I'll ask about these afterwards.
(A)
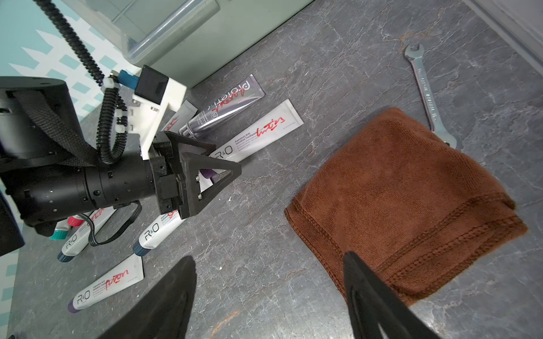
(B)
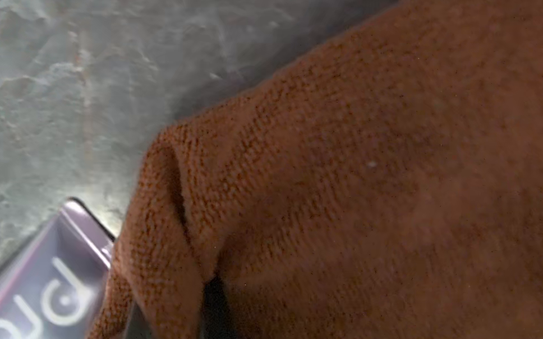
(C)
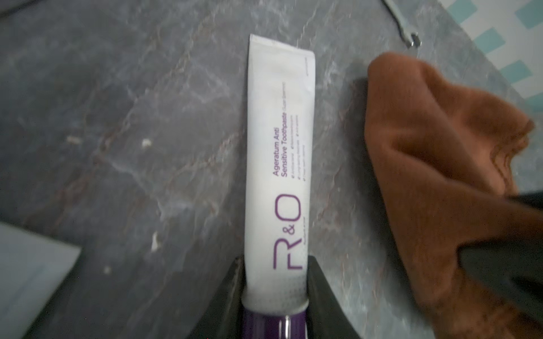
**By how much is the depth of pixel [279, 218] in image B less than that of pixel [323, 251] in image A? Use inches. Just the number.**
4.8

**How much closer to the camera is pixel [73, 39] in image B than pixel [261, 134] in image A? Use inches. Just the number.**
8.2

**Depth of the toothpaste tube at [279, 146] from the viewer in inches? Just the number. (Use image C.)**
4.2

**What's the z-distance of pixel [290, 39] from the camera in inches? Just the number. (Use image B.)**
3.8

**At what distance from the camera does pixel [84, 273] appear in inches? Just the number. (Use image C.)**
3.1

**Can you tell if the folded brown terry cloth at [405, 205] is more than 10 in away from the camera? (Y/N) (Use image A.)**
N

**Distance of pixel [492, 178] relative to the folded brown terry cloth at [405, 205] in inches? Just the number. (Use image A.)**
2.7

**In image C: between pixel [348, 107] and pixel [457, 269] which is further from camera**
pixel [348, 107]

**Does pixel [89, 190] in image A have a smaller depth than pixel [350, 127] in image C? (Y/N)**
N

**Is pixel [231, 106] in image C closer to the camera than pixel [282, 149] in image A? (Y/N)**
Y

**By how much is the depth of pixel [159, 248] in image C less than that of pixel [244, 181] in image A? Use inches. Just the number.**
8.4

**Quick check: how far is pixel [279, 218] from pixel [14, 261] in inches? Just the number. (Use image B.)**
3.2

